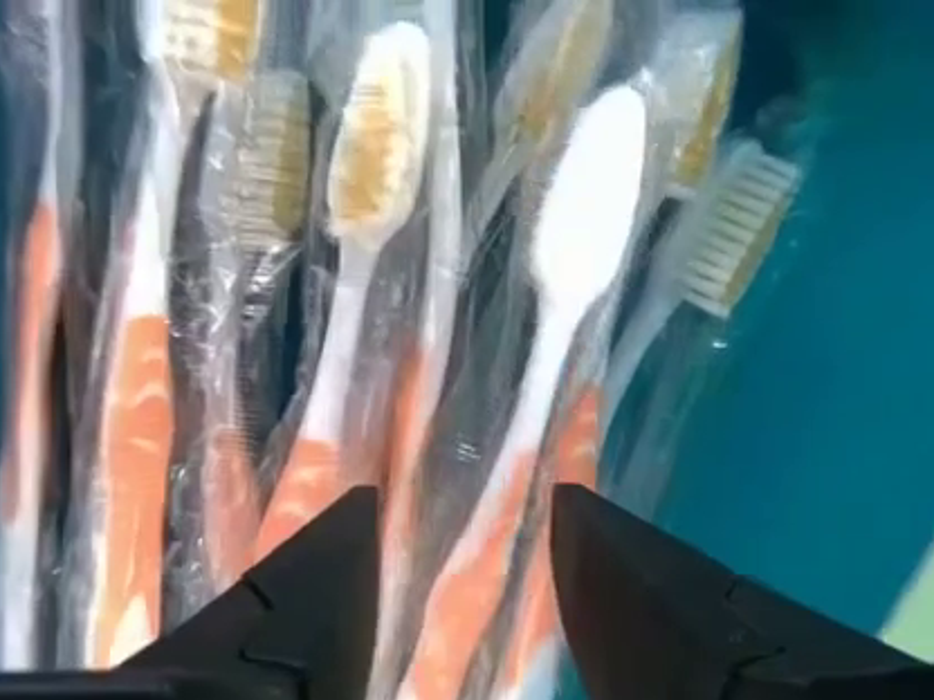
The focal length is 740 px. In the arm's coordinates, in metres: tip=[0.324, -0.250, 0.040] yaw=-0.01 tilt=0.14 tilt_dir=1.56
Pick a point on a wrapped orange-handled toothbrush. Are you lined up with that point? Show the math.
Wrapped orange-handled toothbrush: at (533, 404)
Where the gripper would land: (477, 490)
Offset right in the picture ≈ 0.008 m
Offset up in the picture ≈ 0.015 m
Picture right, in the arm's axes = (cos(yaw), sin(yaw)) = (cos(-0.01), sin(-0.01)) = (1.000, -0.010)
Picture up, in the arm's axes = (-sin(yaw), cos(yaw)) = (0.010, 1.000)
Move = offset right × picture right + offset up × picture up = 0.008 × (1.000, -0.010) + 0.015 × (0.010, 1.000) = (0.008, 0.015) m
New position = tip + move = (0.324, -0.250) + (0.008, 0.015) = (0.332, -0.235) m
Distance to move = √(0.008² + 0.015²) = 0.017 m
Lined up (within 0.02 m)? 0.017 < 0.02, so yes
